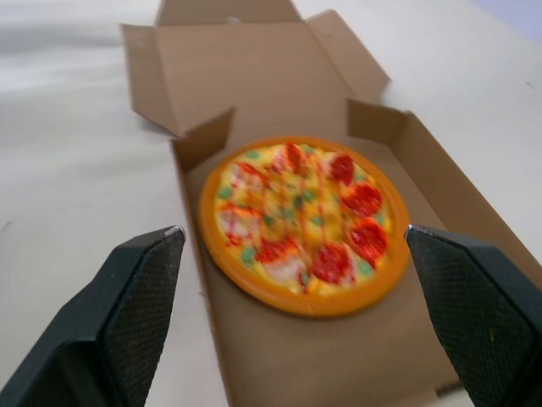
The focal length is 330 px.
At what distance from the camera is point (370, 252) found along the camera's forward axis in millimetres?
252

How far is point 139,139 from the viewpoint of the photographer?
1.037ft

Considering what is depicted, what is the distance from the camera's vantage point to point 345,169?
0.965ft

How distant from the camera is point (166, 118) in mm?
329

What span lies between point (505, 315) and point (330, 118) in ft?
1.06

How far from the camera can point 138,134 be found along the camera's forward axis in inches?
12.58

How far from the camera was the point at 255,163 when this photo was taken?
0.29 m

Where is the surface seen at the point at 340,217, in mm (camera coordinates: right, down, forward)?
(56, 10, 269)

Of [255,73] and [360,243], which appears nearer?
[360,243]

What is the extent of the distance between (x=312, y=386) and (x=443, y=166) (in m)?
0.21

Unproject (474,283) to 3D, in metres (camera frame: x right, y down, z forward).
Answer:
(0.044, 0.017, 0.071)

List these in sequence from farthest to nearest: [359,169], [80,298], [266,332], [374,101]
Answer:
[374,101], [359,169], [266,332], [80,298]

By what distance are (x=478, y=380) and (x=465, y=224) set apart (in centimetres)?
24.6

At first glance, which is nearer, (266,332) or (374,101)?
(266,332)

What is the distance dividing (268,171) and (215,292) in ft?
0.36

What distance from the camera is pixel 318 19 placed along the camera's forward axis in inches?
18.77

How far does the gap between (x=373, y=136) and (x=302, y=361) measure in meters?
0.23

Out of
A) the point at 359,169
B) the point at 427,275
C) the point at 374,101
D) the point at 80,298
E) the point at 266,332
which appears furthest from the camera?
the point at 374,101

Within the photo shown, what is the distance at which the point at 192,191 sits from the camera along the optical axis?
0.936 ft

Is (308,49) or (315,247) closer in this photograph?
(315,247)

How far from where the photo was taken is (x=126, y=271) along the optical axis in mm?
69

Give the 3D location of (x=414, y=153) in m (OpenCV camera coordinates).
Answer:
(0.138, -0.050, 0.320)

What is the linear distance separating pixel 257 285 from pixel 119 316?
6.74 inches
